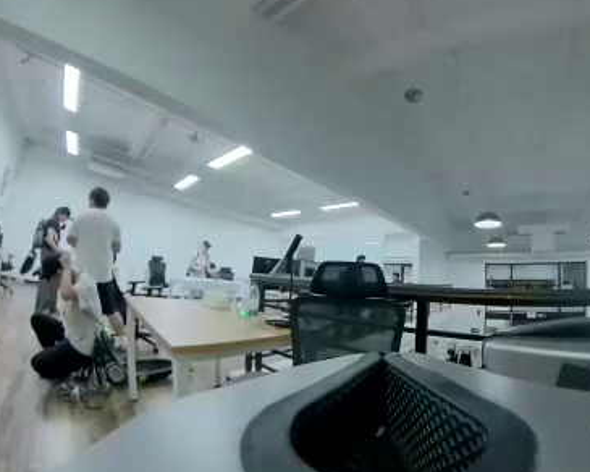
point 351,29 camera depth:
2.06 metres
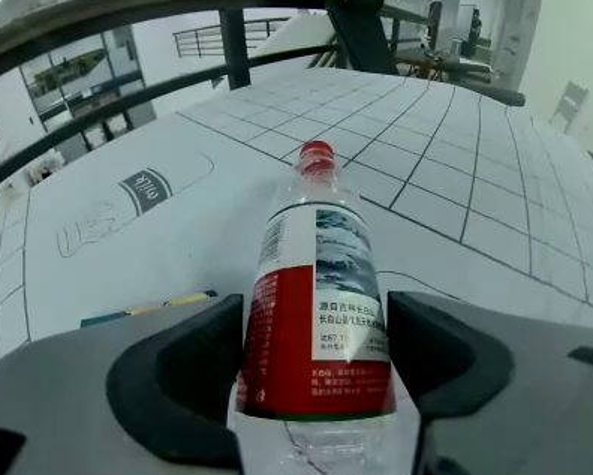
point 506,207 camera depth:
0.17 metres
